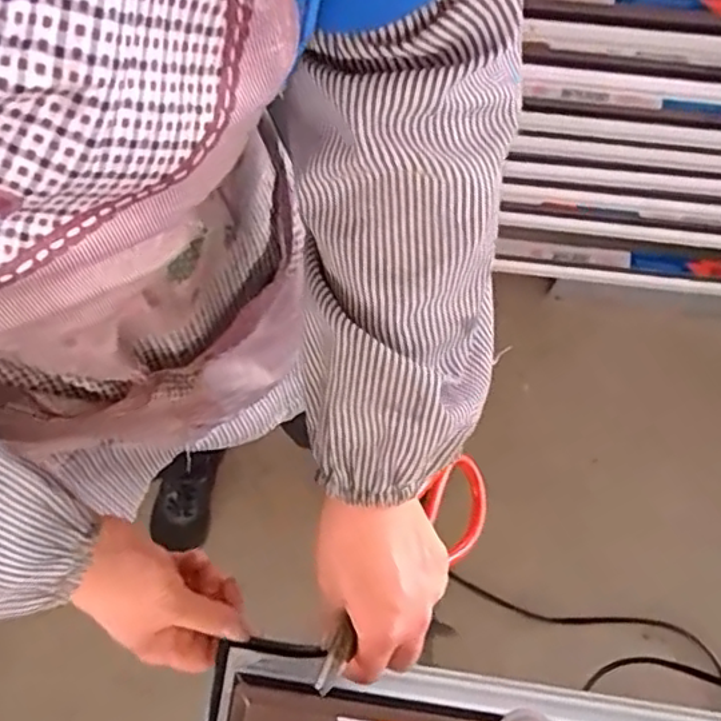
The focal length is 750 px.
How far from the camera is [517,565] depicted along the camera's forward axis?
1408 mm

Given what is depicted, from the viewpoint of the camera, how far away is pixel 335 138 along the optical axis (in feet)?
1.21

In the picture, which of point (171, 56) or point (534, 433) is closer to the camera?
point (171, 56)

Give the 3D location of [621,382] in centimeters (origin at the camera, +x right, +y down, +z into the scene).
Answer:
(51.7, 4.6, 153.2)

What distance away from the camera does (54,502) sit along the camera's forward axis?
40.2 centimetres

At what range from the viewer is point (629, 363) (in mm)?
1533

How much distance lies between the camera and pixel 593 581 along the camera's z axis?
1.39 m

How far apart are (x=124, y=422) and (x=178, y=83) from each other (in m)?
0.30

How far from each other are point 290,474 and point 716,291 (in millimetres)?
857

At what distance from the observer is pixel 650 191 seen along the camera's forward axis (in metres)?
1.25

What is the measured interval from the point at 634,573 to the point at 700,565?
126 mm

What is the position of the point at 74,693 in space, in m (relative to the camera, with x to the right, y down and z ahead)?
(-0.570, 0.663, 1.429)

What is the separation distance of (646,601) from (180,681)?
95.0cm

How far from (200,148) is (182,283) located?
15.1cm

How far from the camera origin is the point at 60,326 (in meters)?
0.34

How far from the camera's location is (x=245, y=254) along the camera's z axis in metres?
0.48

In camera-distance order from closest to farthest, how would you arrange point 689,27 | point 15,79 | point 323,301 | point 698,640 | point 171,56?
point 15,79 → point 171,56 → point 323,301 → point 689,27 → point 698,640

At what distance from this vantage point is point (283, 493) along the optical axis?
1.40 meters

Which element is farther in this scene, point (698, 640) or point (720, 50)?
point (698, 640)

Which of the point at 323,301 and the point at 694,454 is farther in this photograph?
the point at 694,454

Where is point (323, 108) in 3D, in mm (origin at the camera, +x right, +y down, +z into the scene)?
(-18, -117, 363)

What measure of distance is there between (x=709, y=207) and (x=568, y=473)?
1.756ft

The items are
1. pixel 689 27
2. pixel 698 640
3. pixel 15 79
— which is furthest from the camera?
pixel 698 640
